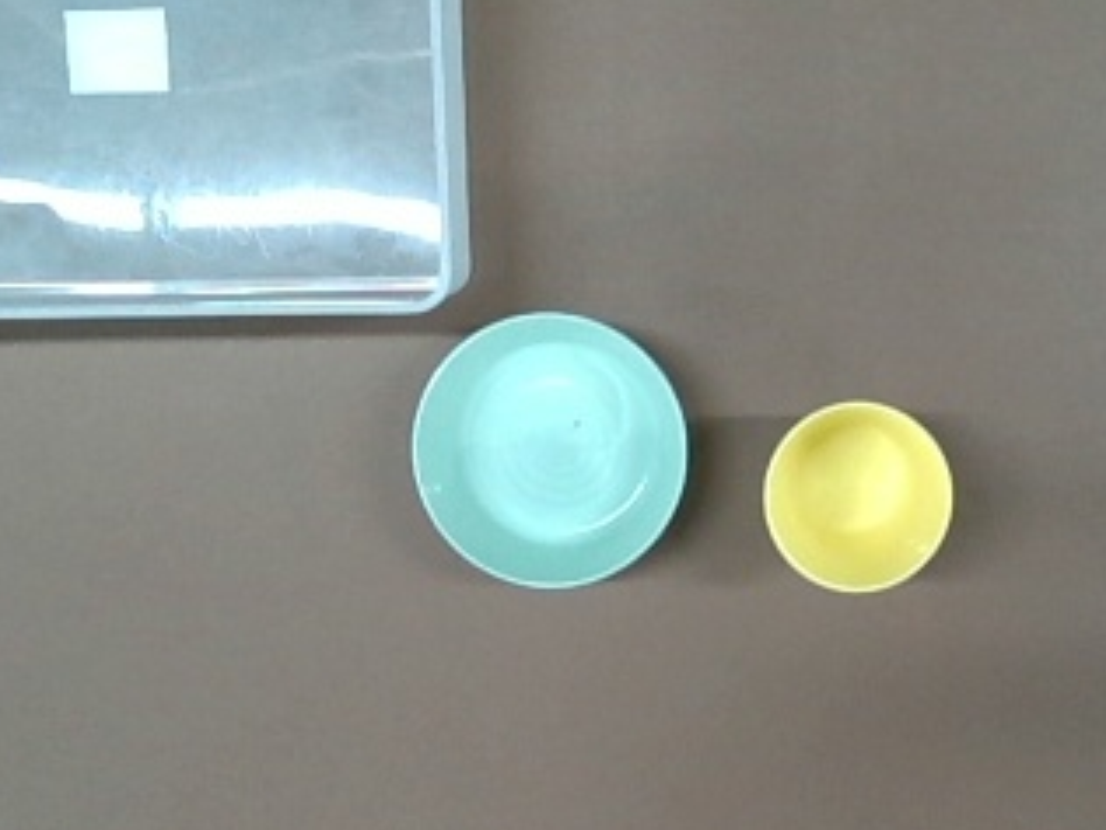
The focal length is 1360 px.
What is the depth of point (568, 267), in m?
0.62
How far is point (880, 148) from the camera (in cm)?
60.8
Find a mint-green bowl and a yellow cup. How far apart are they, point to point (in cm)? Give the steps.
Mint-green bowl: pixel (551, 450), depth ≈ 63.2 cm
Yellow cup: pixel (859, 495), depth ≈ 59.0 cm
Gap across the image ≈ 14.0 cm
Depth gap = 63.2 - 59.0 = 4.2 cm
Total distance = √(gap across the image² + depth gap²) = √(14.0² + 4.2²) = 14.6 cm
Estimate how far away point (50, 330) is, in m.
0.62
